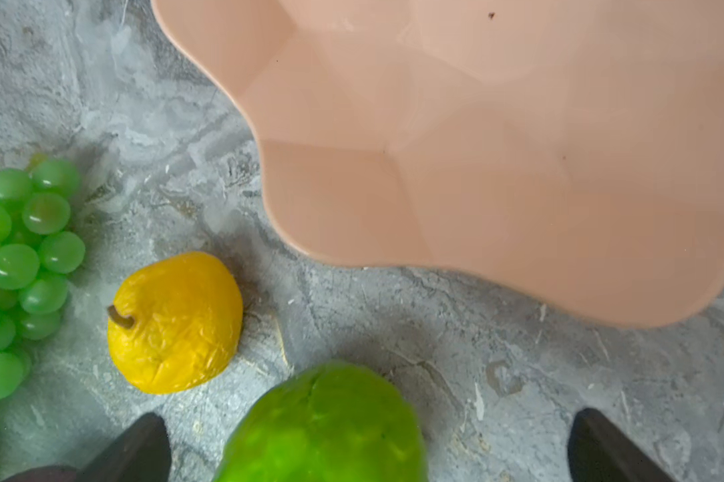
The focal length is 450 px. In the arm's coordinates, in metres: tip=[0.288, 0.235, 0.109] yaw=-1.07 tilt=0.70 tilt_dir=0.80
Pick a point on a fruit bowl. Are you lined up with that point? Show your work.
Fruit bowl: pixel (550, 23)
Going straight down, the gripper lands at: (416, 355)
Error right in the picture ≈ 0.062 m
Error up in the picture ≈ 0.129 m
Picture right, in the arm's axes = (cos(yaw), sin(yaw)) = (cos(-1.07), sin(-1.07)) = (0.480, -0.877)
Picture up, in the arm's axes = (-sin(yaw), cos(yaw)) = (0.877, 0.480)
Move = error right × picture right + error up × picture up = 0.062 × (0.480, -0.877) + 0.129 × (0.877, 0.480) = (0.143, 0.008) m
Target = tip + move = (0.288, 0.235) + (0.143, 0.008) = (0.431, 0.243) m
Distance to move = √(0.143² + 0.008²) = 0.143 m
Lined up (within 0.02 m)? 0.143 ≥ 0.02, so no
